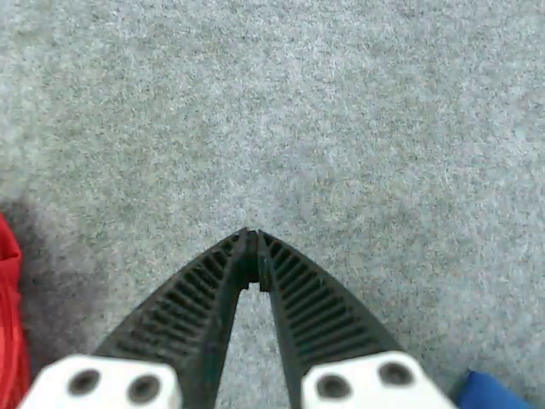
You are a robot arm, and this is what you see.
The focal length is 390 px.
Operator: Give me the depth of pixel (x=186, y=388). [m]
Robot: approximately 0.078 m
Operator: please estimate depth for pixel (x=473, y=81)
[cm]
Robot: approximately 20.9 cm
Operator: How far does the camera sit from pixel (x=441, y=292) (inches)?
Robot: approximately 7.2 in
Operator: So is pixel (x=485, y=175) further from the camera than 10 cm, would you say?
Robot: yes
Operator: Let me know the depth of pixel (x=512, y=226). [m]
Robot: approximately 0.194 m
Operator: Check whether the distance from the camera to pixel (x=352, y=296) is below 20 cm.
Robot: yes
